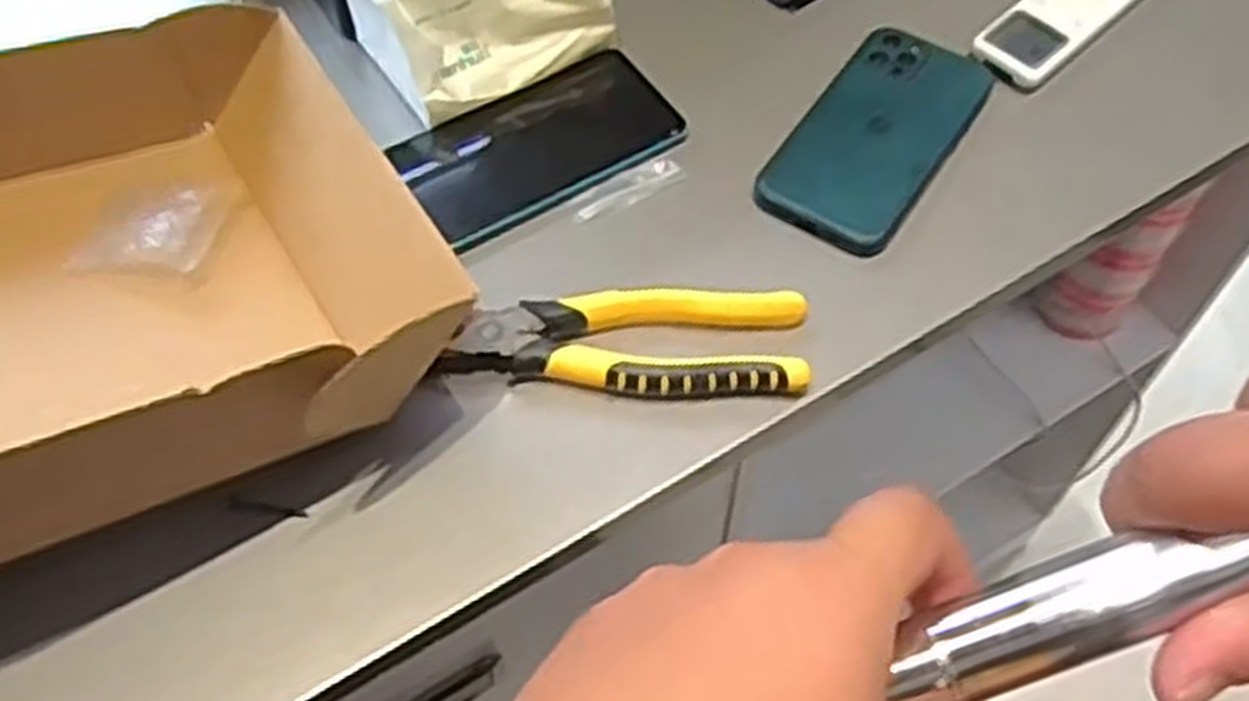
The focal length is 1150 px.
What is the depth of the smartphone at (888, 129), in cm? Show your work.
Edge pixels: (938, 44), (807, 232)
Real span across the view ≈ 12.1 cm
Apparent span = sqrt((938 - 807)^2 + (232 - 44)^2) = 229 px
Depth = focal length * real span / apparent span = 1150 * 12.1 / 229 = 60.8 cm
